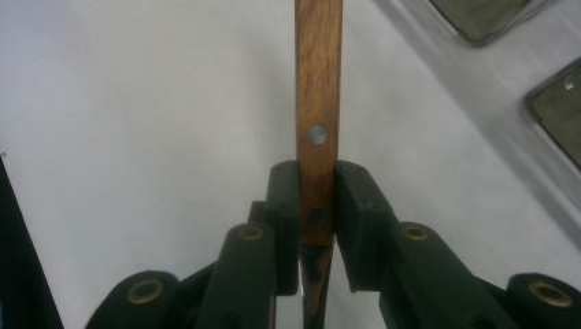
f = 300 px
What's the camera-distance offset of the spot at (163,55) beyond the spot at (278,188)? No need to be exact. 9cm
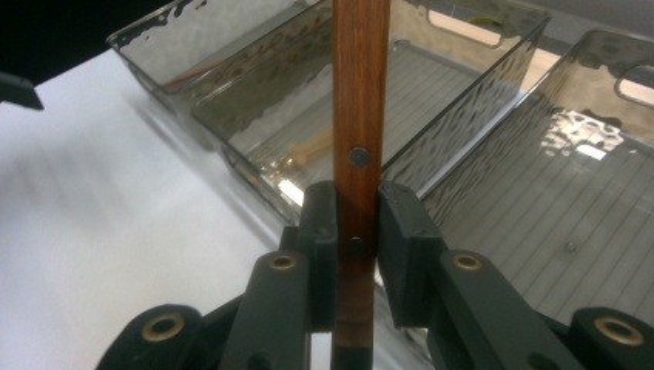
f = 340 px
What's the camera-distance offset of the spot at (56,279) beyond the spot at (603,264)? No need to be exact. 5cm
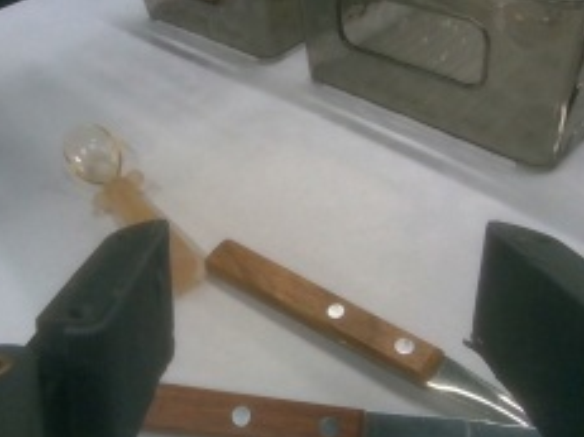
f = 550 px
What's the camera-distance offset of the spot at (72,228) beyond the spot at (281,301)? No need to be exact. 6cm
